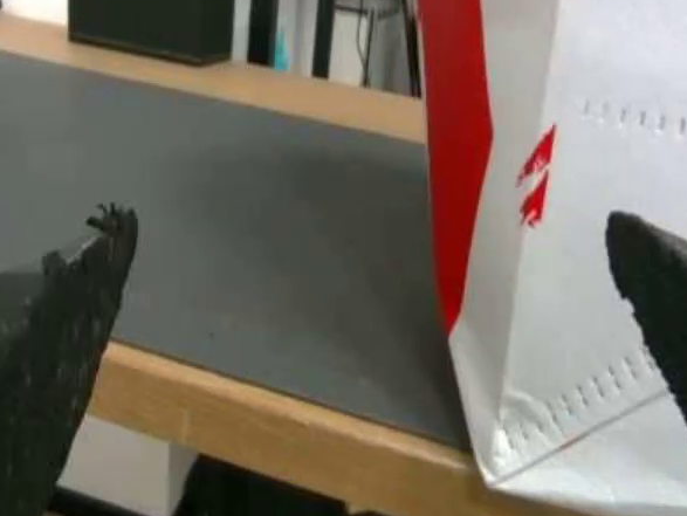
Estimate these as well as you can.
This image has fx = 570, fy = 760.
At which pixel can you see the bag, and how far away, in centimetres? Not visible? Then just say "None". (679, 100), 16.6 cm
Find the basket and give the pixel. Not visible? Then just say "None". None
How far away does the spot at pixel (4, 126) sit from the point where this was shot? Judging by eye, the spot at pixel (4, 126) is 44.2 cm from the camera.
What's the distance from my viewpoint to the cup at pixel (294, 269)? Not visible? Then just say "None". None
